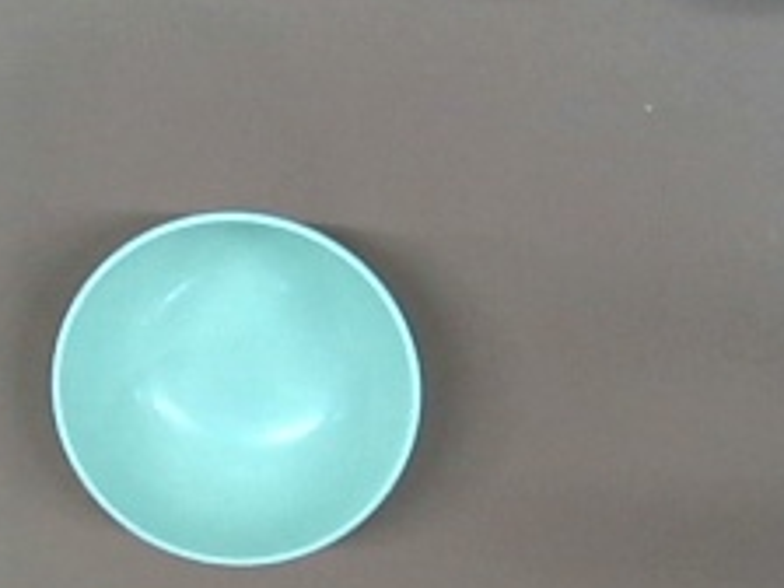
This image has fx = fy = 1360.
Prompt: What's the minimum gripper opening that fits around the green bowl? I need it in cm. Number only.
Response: 14

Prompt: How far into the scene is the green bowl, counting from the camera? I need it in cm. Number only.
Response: 54

